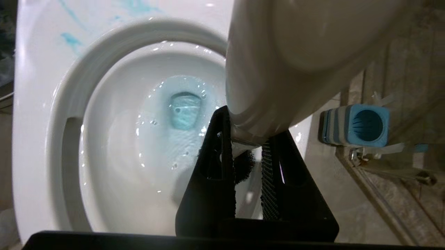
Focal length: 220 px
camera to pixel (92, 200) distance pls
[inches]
Roughly 12.9 in.
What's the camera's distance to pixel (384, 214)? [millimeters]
Roughly 677 mm from the viewpoint.
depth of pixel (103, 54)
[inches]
It's about 11.8 in away.
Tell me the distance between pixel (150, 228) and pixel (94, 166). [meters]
Just about 0.137 m.
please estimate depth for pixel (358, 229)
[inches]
Estimated at 27.0 in.
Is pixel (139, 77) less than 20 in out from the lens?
yes
